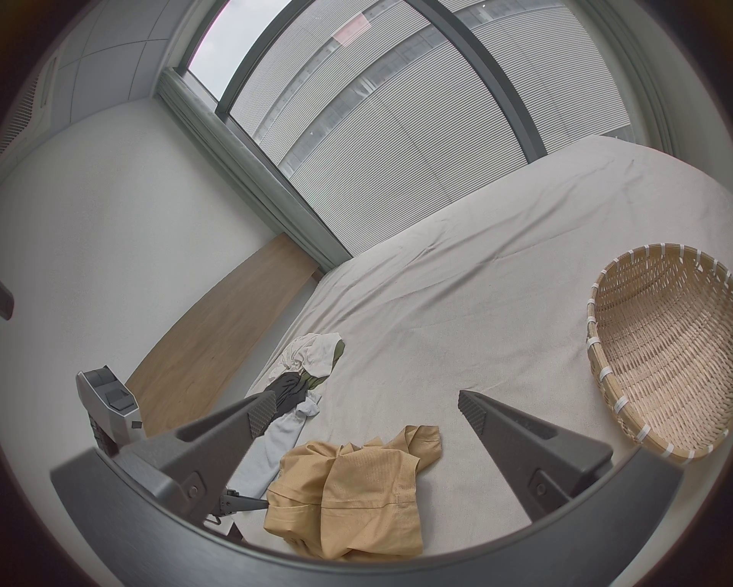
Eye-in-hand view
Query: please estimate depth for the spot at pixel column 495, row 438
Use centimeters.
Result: 6.0
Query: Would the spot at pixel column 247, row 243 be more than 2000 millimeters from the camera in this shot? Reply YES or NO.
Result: NO
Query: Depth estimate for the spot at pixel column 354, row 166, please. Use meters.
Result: 1.100
